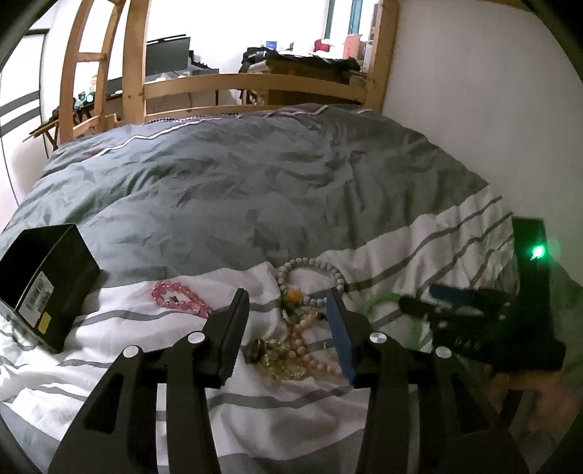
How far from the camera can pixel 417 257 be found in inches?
10.81

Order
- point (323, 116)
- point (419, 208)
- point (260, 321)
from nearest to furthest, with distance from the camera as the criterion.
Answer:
point (260, 321)
point (419, 208)
point (323, 116)

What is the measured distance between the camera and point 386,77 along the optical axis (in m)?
0.811

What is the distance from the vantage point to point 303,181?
0.369m

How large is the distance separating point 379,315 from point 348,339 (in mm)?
168

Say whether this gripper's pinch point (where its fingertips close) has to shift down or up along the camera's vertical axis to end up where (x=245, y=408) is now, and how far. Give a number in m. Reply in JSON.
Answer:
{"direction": "down", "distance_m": 0.085}

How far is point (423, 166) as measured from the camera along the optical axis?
19.19 inches

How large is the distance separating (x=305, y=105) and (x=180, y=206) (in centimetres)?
58.2

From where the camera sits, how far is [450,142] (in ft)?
2.024

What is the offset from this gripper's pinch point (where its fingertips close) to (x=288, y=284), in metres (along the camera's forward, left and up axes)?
(0.106, 0.001, -0.010)

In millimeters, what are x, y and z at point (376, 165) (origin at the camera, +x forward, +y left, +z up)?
(447, -191, 169)

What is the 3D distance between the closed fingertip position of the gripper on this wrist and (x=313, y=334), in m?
0.092

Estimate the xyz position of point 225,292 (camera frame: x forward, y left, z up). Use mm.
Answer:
(210, 62, -49)

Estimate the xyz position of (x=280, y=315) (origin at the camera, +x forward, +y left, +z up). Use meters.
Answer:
(0.209, 0.008, -0.070)

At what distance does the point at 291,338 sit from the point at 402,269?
17.0 cm

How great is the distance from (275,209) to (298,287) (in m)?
0.128

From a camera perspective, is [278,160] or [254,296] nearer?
[254,296]

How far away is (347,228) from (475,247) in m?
0.268

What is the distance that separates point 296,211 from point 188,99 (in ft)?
6.657

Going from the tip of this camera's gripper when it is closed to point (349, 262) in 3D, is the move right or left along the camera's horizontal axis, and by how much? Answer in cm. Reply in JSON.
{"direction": "right", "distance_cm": 7.0}

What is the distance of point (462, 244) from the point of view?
317 mm

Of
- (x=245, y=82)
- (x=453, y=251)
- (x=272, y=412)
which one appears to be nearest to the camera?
(x=272, y=412)

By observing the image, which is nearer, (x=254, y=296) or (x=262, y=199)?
(x=254, y=296)

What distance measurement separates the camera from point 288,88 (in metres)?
0.799

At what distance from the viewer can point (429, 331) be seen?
202mm

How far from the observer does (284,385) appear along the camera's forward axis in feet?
0.509

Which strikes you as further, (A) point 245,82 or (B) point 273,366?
(A) point 245,82
